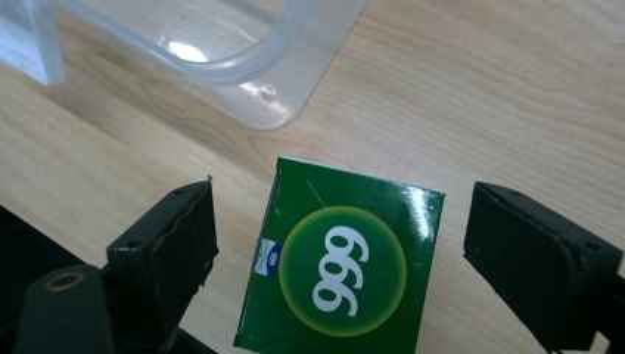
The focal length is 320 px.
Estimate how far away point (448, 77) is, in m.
0.222
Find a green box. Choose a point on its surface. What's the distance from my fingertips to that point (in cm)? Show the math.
Where the fingertips would meet: pixel (337, 195), depth ~ 11.2 cm
Green box: pixel (336, 286), depth ~ 13.5 cm
Forward = object depth - fingertip depth = 13.5 - 11.2 = 2.3 cm
Right of the fingertips ~ 0.2 cm
Down from the fingertips ~ 4.0 cm
Distance = sqrt(forward**2 + right**2 + down**2) = sqrt(2.3**2 + 0.2**2 + 4.0**2) = 4.6 cm
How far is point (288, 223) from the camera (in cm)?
14.0
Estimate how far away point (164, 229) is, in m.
0.070
